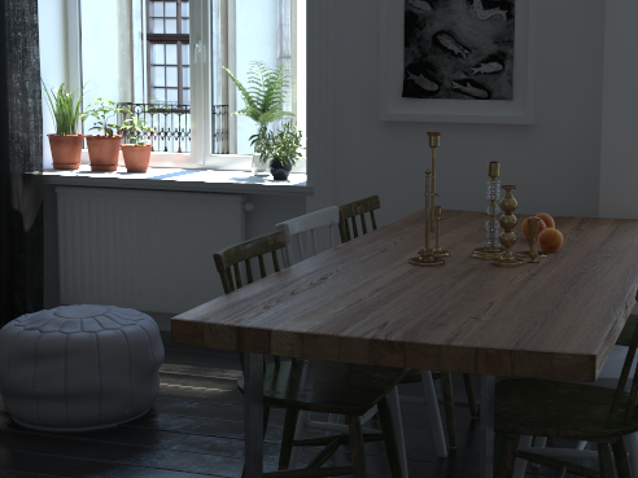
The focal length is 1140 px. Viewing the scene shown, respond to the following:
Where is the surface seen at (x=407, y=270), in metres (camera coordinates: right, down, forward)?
(0.27, 0.09, 3.43)

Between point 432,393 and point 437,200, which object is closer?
point 432,393

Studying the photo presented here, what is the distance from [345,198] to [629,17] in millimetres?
1503

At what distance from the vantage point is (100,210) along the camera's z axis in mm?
5650

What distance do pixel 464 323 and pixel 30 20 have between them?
3.45m

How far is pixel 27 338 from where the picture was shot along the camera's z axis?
4.18 meters

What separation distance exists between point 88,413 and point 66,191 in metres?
1.79

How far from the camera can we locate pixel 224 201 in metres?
5.40

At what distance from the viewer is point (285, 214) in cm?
540

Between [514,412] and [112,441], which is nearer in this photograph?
[514,412]

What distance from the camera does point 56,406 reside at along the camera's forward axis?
13.7ft

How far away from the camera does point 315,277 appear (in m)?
3.29

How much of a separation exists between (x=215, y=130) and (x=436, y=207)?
2.45m

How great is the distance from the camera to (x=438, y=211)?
3655 mm

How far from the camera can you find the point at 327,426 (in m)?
3.59

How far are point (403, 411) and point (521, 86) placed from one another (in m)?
1.47

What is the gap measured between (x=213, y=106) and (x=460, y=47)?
5.03 ft

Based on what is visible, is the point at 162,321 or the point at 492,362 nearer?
the point at 492,362

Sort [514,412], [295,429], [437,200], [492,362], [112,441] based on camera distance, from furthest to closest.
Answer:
[437,200] > [112,441] > [295,429] > [514,412] > [492,362]

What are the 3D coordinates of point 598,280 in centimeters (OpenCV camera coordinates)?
(80, 12, 324)

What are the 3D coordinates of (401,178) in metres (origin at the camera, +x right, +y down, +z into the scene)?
(0.37, -0.27, 5.05)

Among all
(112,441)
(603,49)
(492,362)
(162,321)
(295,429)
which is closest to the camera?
(492,362)

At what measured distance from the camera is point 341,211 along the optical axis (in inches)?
159
